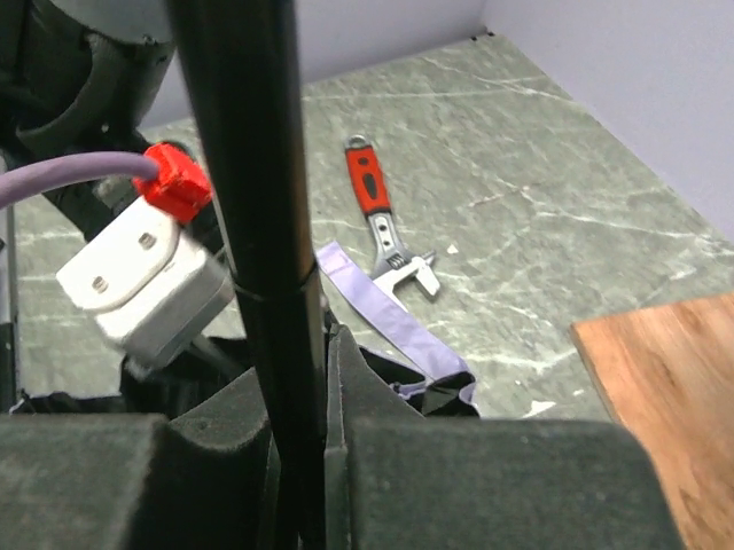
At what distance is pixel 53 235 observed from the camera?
0.532 metres

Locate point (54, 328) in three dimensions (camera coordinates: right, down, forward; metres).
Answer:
(-0.307, 0.052, 0.469)

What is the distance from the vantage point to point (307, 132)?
0.630 meters

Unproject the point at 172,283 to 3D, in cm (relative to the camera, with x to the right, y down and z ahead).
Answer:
(-6.1, 0.3, 15.3)

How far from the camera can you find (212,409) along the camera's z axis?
0.271ft

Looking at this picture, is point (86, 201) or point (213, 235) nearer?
point (213, 235)

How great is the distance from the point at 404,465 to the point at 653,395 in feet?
1.559

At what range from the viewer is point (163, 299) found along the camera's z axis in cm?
15.2

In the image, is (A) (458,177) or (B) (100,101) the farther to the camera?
(A) (458,177)

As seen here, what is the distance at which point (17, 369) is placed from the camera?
446 mm

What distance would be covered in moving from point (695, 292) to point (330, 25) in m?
0.551

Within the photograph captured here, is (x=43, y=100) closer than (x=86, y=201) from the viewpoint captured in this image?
Yes

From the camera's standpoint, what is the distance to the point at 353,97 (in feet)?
2.192

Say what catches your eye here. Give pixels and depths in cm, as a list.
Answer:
- thin black shaft [247,172]: 4.3 cm
- red-handled wrench [375,189]: 55.7 cm
- wooden board [704,391]: 43.5 cm

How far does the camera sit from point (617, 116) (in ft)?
2.052

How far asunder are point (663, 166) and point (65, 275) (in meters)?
0.631

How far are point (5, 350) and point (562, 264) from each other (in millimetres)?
555

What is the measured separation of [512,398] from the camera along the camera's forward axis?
441 millimetres
